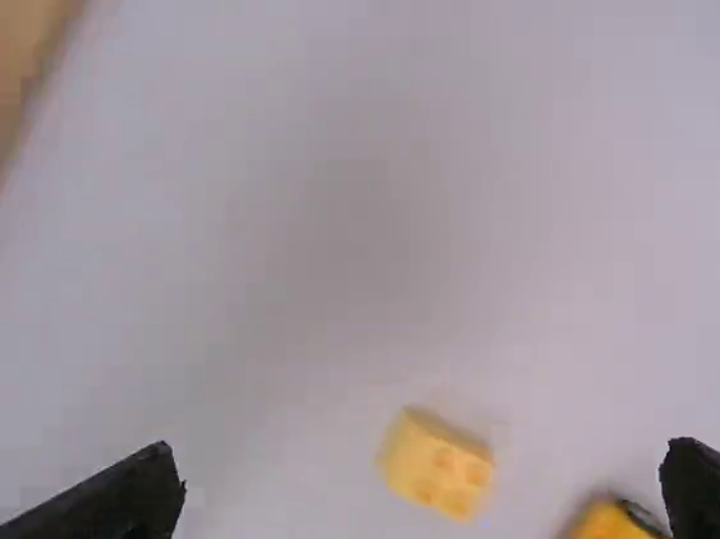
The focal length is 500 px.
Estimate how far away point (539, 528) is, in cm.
24.9
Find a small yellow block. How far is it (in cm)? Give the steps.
Location: (436, 466)
Opposite edges: (386, 439), (488, 490)
Span in pixels = √((488 − 386)² + (490 − 439)²) = 114 px
True span ≈ 5.4 cm
Distance = focal length × true span ÷ span in pixels = 500 × 5.4 ÷ 114 = 23.7 cm
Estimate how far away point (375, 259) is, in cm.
24.0
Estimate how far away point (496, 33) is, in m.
0.232
